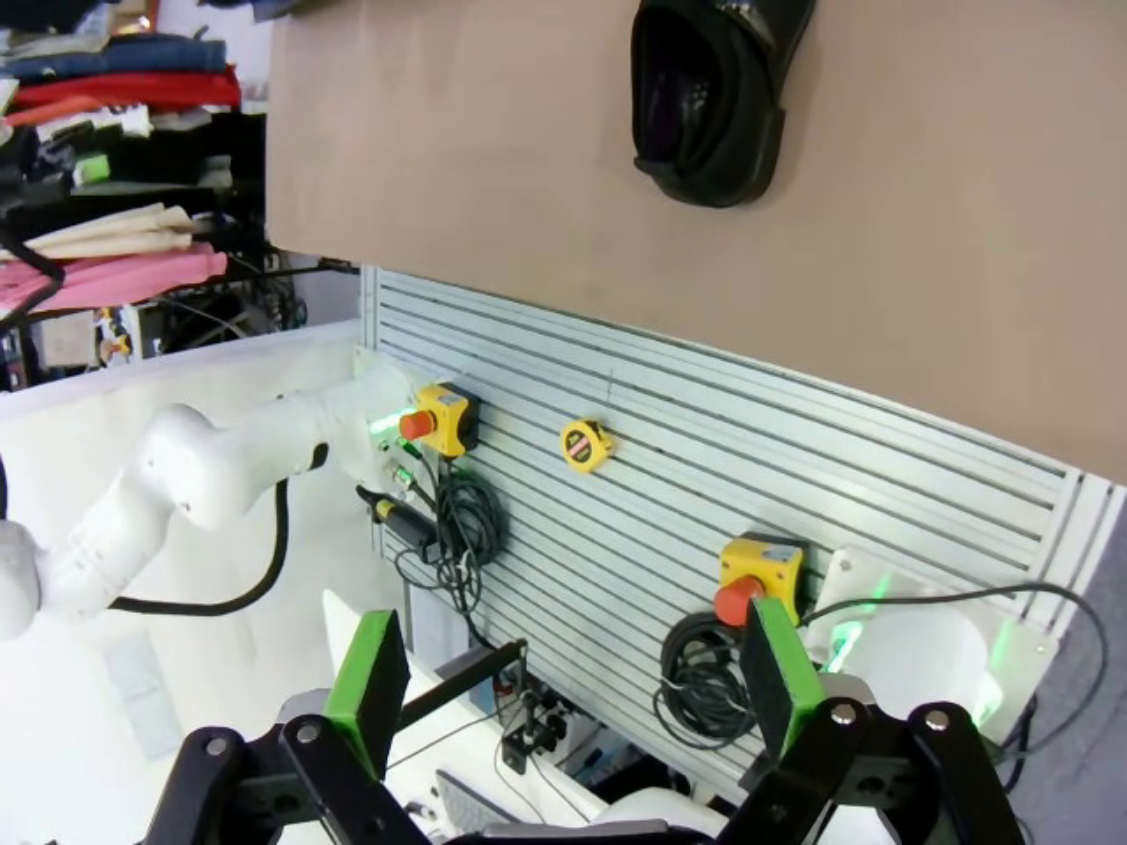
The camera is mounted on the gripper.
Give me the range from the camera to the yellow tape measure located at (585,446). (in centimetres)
Around 73.7 centimetres.

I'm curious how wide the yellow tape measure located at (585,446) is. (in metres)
Around 0.061 metres.

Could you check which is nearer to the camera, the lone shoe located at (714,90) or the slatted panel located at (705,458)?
The lone shoe.

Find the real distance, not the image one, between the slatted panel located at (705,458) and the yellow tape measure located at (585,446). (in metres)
Around 0.148 metres.

